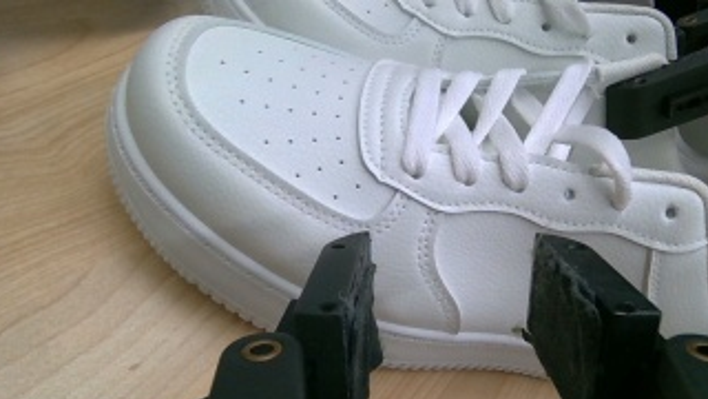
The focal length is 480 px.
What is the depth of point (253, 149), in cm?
14.0
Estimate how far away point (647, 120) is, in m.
0.183
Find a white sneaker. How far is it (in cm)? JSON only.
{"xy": [288, 145], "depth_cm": 14.4}
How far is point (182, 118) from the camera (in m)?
0.139
